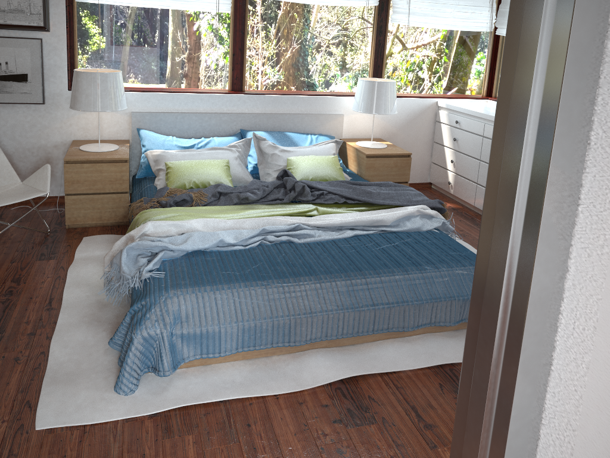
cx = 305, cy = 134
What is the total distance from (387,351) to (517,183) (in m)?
2.12

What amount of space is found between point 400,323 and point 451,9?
3.47 metres

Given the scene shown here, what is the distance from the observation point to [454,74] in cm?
530

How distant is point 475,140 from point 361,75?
3.96 feet

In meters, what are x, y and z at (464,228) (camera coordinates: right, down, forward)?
(1.29, 0.75, 4.20)

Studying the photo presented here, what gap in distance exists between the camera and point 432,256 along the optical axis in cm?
287

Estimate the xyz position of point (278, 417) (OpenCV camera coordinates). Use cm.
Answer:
(-10, 110, 202)

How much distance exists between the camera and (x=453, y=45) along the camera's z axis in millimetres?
5229

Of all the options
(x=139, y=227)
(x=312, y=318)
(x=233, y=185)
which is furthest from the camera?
(x=233, y=185)

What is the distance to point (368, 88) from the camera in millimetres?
4415

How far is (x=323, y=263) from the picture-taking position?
270cm

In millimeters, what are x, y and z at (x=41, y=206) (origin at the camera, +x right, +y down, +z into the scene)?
(-2071, 567, 4092)

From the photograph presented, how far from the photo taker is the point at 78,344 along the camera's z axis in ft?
7.72

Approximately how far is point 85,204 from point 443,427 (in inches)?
108

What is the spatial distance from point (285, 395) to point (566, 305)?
183 cm

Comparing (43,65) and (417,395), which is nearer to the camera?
(417,395)

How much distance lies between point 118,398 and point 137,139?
2.54 metres

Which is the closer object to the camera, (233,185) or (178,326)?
(178,326)

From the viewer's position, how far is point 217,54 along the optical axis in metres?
4.52

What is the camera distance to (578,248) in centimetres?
57

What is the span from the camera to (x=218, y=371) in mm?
2247

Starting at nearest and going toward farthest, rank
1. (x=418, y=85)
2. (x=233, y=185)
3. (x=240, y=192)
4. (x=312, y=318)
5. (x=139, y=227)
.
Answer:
1. (x=312, y=318)
2. (x=139, y=227)
3. (x=240, y=192)
4. (x=233, y=185)
5. (x=418, y=85)

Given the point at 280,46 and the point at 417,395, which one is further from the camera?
the point at 280,46
